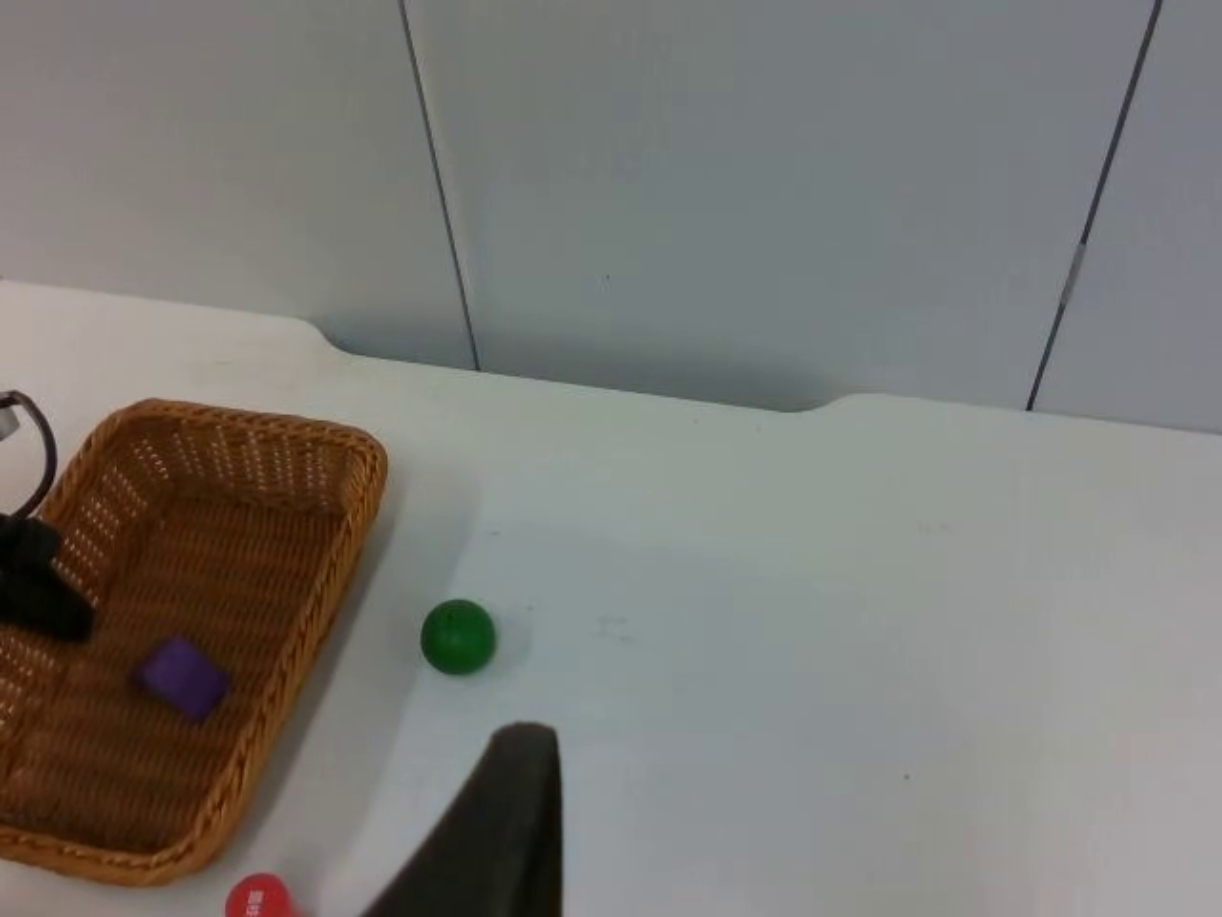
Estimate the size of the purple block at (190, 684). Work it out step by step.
True size ≈ 4.6 cm
Edges: (153, 653), (217, 706)
Apparent size = √((217 − 153)² + (706 − 653)²) = 83 px
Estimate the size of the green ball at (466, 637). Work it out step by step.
True size ≈ 4.3 cm
Edges: (421, 637), (495, 637)
Apparent size = 495 − 421 = 74 px
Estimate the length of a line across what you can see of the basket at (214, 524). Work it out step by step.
True size ≈ 29.1 cm
Edges: (78, 875), (244, 413)
Apparent size = √((244 − 78)² + (875 − 413)²) = 491 px
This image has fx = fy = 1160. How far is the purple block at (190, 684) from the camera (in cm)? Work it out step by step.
Depth = focal length × true size ÷ apparent size = 1160 × 4.6 ÷ 83 = 64.3 cm
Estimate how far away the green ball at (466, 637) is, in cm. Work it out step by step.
Depth = focal length × true size ÷ apparent size = 1160 × 4.3 ÷ 74 = 67.4 cm
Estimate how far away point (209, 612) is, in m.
0.723
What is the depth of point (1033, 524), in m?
0.740
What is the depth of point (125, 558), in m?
0.748
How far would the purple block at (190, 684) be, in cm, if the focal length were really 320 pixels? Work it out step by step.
Depth = focal length × true size ÷ apparent size = 320 × 4.6 ÷ 83 = 17.7 cm
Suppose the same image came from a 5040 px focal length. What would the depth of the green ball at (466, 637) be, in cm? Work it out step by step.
Depth = focal length × true size ÷ apparent size = 5040 × 4.3 ÷ 74 = 292.9 cm
